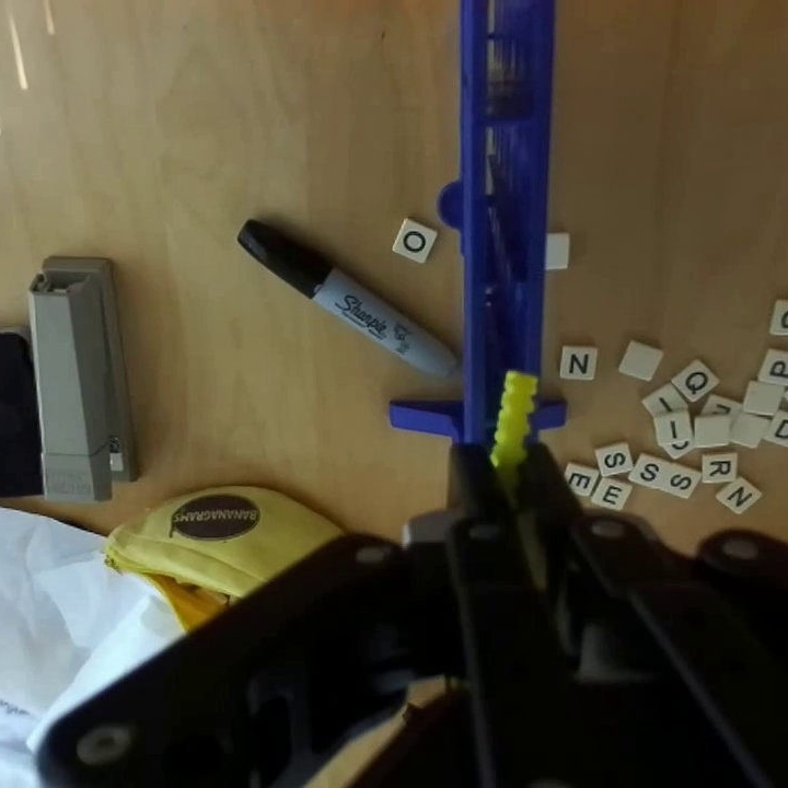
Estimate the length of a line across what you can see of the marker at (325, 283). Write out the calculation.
True span ≈ 13.6 cm
Edge pixels: (243, 226), (452, 372)
Span in the image = √((452 − 243)² + (372 − 226)²) = 255 px
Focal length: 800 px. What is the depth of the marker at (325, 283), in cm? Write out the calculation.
Depth = focal length × true span ÷ span in the image = 800 × 13.6 ÷ 255 = 42.7 cm
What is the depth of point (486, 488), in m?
0.145
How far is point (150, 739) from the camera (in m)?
0.084
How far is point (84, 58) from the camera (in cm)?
39.9
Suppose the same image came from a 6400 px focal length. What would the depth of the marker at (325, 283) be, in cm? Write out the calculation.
Depth = focal length × true span ÷ span in the image = 6400 × 13.6 ÷ 255 = 341.3 cm
